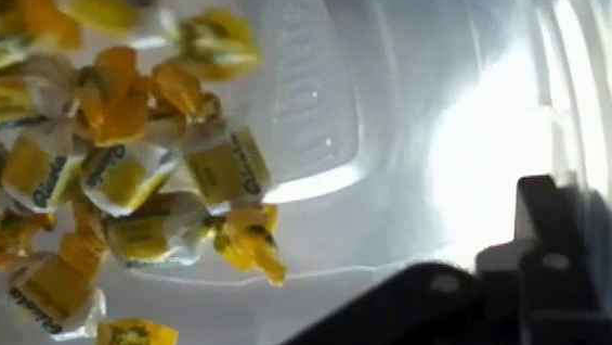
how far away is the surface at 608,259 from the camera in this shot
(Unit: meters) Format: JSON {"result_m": 0.137}
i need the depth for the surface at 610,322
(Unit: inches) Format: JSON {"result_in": 3.9}
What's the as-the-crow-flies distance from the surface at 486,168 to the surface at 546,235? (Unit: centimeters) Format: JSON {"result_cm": 5.9}
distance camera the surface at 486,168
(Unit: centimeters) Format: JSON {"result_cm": 19.2}
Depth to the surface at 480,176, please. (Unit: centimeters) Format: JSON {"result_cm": 19.5}
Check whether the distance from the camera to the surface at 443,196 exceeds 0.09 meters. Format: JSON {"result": true}
